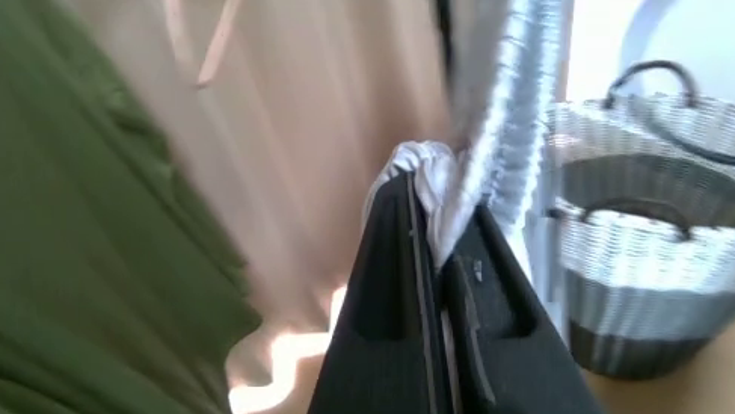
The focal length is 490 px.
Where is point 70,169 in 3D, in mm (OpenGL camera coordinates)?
(-241, 30, -411)

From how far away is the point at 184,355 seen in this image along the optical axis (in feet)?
1.792

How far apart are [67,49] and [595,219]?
2.249 ft

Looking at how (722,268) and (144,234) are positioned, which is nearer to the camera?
(144,234)

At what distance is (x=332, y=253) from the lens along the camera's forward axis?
1.110m

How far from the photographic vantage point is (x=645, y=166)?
0.977 metres

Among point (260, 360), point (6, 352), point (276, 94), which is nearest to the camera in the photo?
point (6, 352)

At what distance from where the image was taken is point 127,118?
518mm

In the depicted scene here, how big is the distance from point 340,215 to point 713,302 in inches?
27.01

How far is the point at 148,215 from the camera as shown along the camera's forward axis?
0.493 metres

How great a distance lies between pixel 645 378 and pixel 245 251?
2.692 ft

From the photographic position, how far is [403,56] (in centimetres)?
97.5

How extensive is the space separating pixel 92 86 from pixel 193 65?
0.262 metres

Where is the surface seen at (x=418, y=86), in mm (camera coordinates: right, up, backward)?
(107, 250, -1040)

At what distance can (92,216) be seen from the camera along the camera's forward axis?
1.420ft

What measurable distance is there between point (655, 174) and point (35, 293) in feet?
3.368

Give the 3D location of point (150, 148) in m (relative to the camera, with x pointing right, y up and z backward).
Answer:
(-0.234, 0.063, -0.547)

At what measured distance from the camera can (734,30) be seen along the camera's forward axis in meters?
1.038

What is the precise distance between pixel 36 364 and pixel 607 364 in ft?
3.091

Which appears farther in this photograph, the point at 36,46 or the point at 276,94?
the point at 276,94

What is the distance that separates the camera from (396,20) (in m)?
0.923

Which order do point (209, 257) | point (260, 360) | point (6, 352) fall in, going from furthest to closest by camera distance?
point (260, 360) → point (209, 257) → point (6, 352)
